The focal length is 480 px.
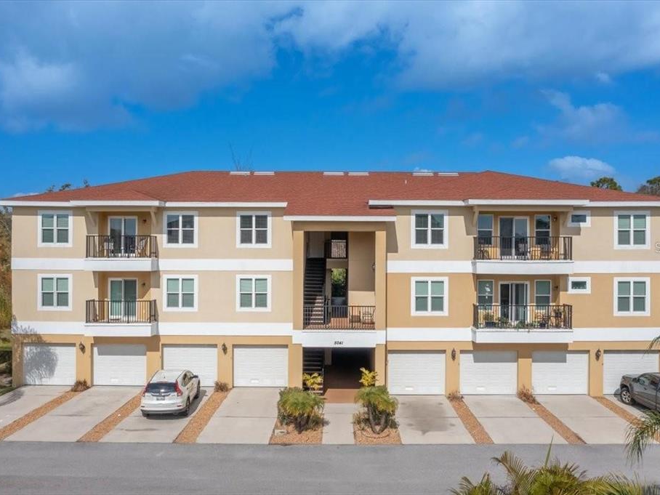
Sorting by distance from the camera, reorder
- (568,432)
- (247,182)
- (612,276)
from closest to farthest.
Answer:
1. (568,432)
2. (612,276)
3. (247,182)

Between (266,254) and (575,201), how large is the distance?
12.2m

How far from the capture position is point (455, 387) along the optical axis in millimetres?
19134

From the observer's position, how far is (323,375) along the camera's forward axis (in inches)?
819

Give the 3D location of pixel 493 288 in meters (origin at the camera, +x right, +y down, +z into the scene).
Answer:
(6.63, 1.68, 19.47)

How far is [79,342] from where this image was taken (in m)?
20.0

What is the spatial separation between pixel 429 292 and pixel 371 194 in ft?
16.3

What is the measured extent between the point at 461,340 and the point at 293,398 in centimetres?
754

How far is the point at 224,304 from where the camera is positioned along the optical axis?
65.1 ft

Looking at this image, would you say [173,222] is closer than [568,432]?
No

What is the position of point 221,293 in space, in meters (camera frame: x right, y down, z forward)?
(-4.43, 1.87, 19.85)

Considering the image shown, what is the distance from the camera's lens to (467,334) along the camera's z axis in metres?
19.1

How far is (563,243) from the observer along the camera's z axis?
18.9 meters

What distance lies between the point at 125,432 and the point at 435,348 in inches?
450

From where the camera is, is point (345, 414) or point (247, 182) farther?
point (247, 182)

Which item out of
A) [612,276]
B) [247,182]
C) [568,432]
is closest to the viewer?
[568,432]

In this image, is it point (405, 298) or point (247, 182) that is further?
point (247, 182)

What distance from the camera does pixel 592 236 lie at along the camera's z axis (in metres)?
19.2

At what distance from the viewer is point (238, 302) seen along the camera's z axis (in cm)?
1985

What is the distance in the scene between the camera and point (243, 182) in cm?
2276

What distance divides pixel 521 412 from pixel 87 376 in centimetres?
1708

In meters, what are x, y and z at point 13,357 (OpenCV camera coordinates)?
(-12.90, 4.51, 20.02)

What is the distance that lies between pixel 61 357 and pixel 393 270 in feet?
46.3
